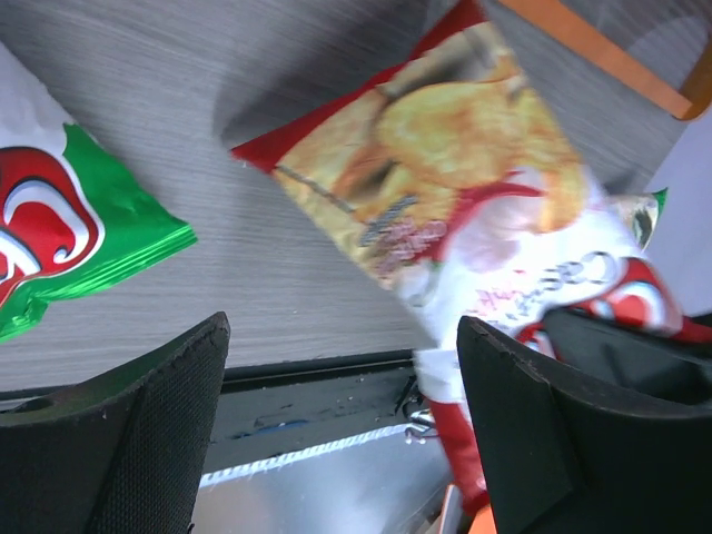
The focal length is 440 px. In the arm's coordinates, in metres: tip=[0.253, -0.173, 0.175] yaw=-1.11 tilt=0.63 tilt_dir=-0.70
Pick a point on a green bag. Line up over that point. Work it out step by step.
Green bag: at (80, 227)
Where the gripper would land: (195, 162)
Gap right in the image ~ -0.066 m
Gap up in the image ~ 0.009 m (as if seen from straight overhead; perspective puts the point's pixel below the landing spot)
Image right, in the arm's axes = (cos(yaw), sin(yaw)) = (cos(-1.11), sin(-1.11)) = (0.445, -0.896)
Image up, in the arm's axes = (-sin(yaw), cos(yaw)) = (0.896, 0.445)
Move = gap right * image right + gap up * image up = -0.066 * (0.445, -0.896) + 0.009 * (0.896, 0.445) = (-0.021, 0.063) m
Goal = tip + move = (0.253, -0.173) + (-0.021, 0.063) = (0.232, -0.110) m
Length of the move = sqrt((-0.021)**2 + 0.063**2) = 0.066 m
Lined up before moving (within 0.02 m)? 0.066 >= 0.02, so no
